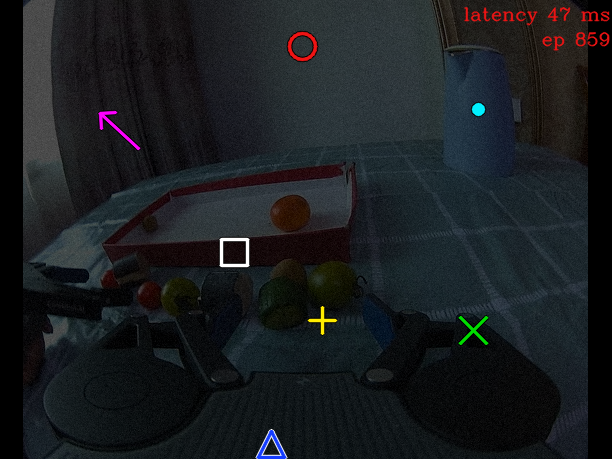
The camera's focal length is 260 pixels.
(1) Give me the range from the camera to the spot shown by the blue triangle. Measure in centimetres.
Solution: 4
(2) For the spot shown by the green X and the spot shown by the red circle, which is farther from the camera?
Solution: spot shown by the red circle
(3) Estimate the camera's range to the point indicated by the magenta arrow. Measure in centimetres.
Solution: 77
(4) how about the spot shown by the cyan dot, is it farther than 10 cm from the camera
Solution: Yep.
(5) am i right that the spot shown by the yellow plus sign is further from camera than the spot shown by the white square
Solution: Nope.
